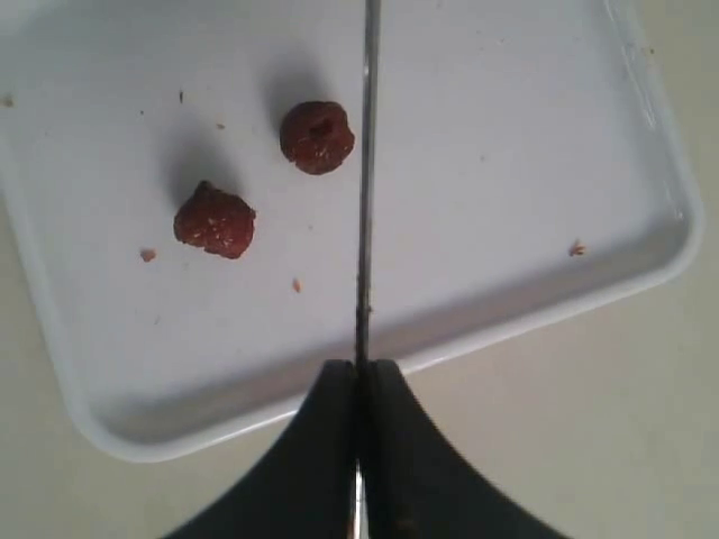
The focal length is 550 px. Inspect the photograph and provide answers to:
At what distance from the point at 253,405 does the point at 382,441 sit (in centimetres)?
13.3

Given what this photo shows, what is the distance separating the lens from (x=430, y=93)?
0.754 ft

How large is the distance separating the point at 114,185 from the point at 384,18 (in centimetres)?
12.7

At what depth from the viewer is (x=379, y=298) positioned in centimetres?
21.9

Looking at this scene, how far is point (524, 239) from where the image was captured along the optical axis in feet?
0.753

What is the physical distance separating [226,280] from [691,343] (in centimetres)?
19.5

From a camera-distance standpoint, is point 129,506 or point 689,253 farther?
point 689,253

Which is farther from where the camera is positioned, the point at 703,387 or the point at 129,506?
the point at 703,387

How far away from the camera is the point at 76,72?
0.212m

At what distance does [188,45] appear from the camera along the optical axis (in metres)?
0.219

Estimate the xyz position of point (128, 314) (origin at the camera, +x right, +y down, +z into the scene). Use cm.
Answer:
(-8.5, 2.5, 20.7)

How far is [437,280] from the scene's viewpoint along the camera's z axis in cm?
22.3

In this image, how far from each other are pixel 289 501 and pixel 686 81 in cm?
25.9

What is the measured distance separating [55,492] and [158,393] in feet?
0.158

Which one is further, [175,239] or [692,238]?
[692,238]

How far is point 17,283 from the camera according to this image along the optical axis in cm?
20.3

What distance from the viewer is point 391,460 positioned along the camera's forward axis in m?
0.079

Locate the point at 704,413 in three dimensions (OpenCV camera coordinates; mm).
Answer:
(145, 69, 234)

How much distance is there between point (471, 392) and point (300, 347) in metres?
0.070

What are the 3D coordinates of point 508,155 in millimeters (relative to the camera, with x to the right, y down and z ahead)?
(63, -39, 232)

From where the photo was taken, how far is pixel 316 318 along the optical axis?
21.6 centimetres
